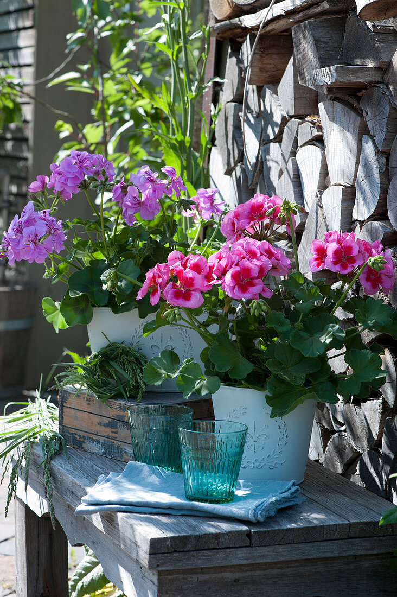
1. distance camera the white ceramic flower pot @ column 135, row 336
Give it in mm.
I'd say 1476 millimeters.
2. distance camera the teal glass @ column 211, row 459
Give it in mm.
I'd say 1164 millimeters.
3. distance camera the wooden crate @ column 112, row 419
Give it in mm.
I'd say 1404 millimeters.
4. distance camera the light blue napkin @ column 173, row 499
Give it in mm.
I'd say 1174 millimeters.
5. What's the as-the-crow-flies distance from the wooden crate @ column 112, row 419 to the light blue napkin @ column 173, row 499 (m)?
0.258 meters
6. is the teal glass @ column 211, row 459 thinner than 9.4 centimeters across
Yep
